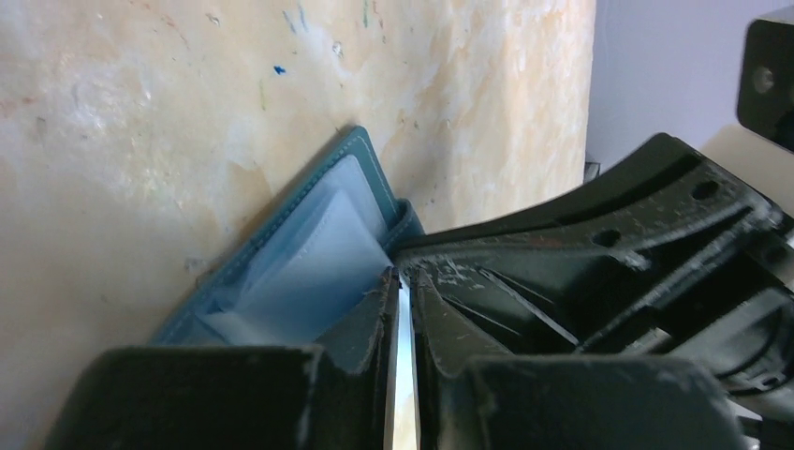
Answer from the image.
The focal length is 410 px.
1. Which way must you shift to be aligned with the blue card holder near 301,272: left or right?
For the blue card holder near 301,272, it's left.
